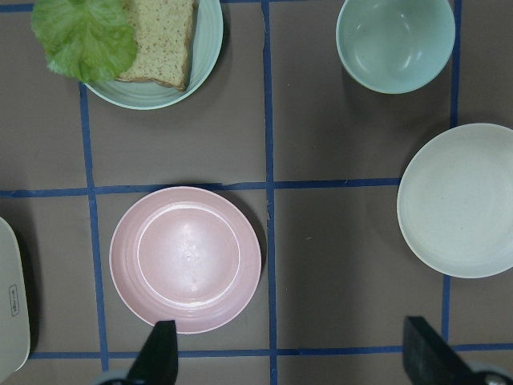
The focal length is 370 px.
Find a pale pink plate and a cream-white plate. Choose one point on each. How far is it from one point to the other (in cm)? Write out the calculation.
Pale pink plate: at (186, 258), depth ≈ 51.6 cm
Cream-white plate: at (454, 196), depth ≈ 49.3 cm
Gap across the image ≈ 37.2 cm
Depth gap = 51.6 − 49.3 = 2.3 cm
Distance = √(gap across the image² + depth gap²) = √(37.2² + 2.3²) = 37.3 cm
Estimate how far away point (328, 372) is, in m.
0.536
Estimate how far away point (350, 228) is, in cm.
50.8
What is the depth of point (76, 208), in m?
0.510
